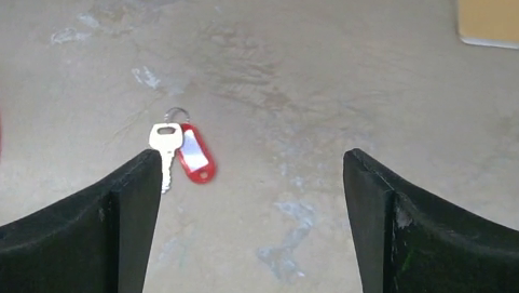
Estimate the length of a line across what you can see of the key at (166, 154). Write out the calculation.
Real span ≈ 5.2 cm
Opposite edges: (166, 123), (166, 190)
Span in the image = 190 - 123 = 67 px
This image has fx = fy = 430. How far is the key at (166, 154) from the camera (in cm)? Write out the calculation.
Depth = focal length · real span / span in the image = 430 · 5.2 / 67 = 33.4 cm
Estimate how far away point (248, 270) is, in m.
0.306
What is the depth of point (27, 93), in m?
0.334
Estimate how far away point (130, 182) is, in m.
0.112
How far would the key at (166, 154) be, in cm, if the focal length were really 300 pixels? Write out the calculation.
Depth = focal length · real span / span in the image = 300 · 5.2 / 67 = 23.3 cm
